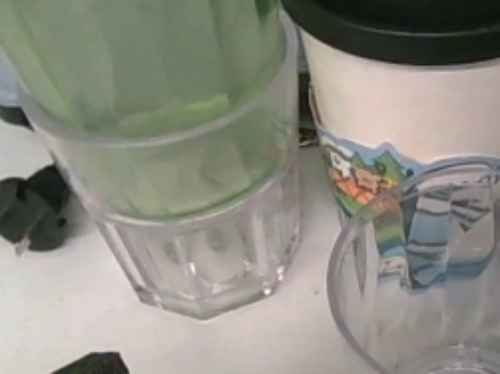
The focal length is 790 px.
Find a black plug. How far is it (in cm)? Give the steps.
Pixel: (26, 207)
Edges: (23, 252), (28, 178)
Apparent size = √((28 − 23)² + (252 − 178)²) = 74 px
Actual size ≈ 2.8 cm
Depth = focal length × actual size / apparent size = 790 × 2.8 / 74 = 29.9 cm
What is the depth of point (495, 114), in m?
0.220
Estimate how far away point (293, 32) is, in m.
0.226
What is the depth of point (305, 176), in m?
0.319
